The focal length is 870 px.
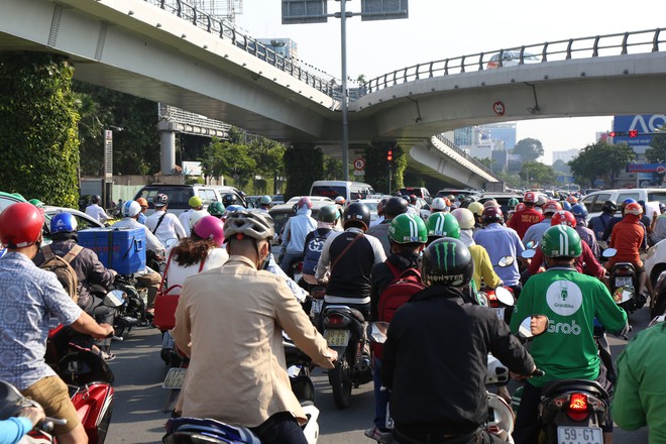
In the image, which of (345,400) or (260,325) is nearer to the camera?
(260,325)

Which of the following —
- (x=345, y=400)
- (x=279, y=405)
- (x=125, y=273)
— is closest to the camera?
(x=279, y=405)

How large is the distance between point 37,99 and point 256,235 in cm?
1750

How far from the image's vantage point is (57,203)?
2030 cm

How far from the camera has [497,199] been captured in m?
26.2

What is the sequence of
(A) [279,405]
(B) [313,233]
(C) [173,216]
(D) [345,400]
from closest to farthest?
1. (A) [279,405]
2. (D) [345,400]
3. (B) [313,233]
4. (C) [173,216]

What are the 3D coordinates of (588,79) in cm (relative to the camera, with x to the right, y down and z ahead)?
(892, -498, 3039)

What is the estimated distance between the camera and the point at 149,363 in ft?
32.6

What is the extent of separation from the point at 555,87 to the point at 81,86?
33308mm

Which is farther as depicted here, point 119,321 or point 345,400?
point 119,321

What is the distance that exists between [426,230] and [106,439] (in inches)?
119

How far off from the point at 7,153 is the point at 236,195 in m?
5.33

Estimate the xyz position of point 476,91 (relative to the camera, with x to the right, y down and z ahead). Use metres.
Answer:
(5.81, -5.28, 35.22)

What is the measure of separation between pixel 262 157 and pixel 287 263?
172 feet

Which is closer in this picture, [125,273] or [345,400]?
[345,400]

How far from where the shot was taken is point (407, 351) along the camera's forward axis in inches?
159

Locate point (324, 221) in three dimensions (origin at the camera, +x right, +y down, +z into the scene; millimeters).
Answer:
(-93, -5, 9469)

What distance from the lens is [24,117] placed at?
19984 millimetres

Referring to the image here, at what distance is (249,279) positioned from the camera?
391 centimetres

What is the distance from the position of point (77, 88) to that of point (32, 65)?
117 ft

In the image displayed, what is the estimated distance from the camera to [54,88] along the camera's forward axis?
2052 centimetres

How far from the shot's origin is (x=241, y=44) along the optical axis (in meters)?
31.2

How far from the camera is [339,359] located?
24.5 ft
